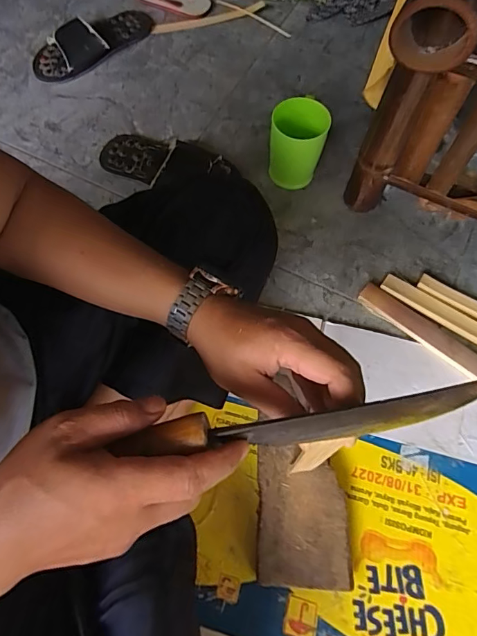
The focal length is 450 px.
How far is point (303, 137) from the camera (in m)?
0.701
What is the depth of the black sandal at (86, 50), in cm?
95.0
